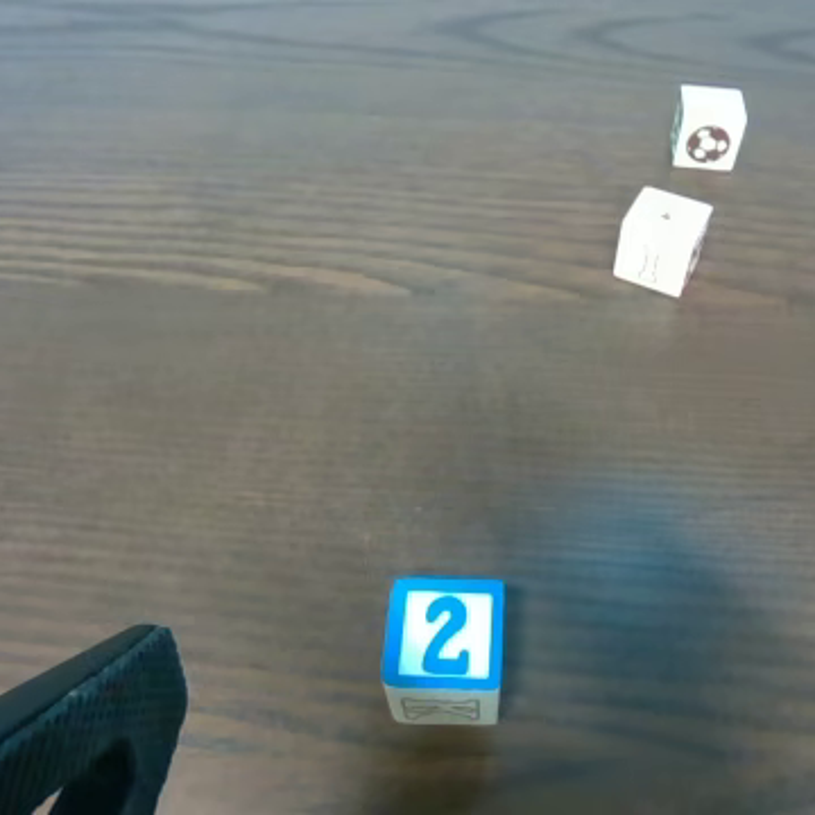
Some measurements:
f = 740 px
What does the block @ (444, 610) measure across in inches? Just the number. 1.2
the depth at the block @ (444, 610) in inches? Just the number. 7.5
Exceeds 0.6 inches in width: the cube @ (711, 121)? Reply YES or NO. YES
